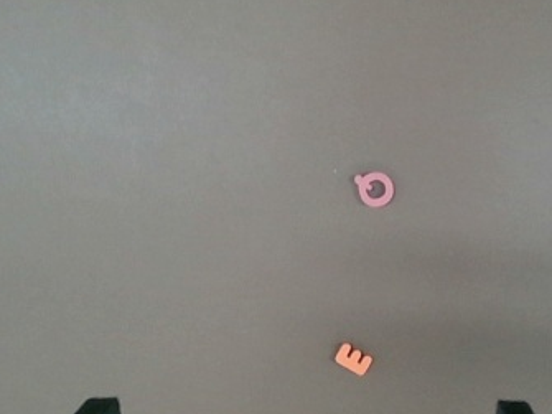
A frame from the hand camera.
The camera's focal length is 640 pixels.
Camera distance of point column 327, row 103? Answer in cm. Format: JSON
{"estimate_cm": 60.0}
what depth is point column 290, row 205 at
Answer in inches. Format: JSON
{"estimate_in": 23.9}
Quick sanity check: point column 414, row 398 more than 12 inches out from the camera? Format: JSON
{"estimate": true}
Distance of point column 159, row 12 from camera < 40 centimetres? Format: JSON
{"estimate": false}
